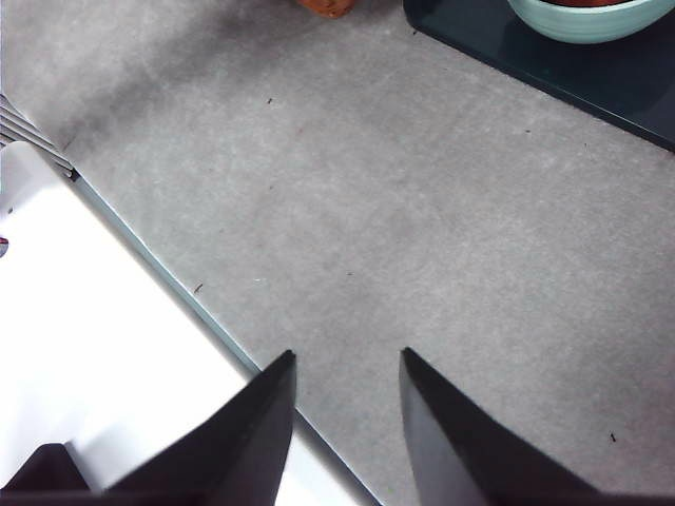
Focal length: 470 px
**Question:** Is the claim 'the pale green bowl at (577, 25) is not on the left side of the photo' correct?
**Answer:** Yes

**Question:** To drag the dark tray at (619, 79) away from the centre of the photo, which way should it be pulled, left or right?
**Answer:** Right

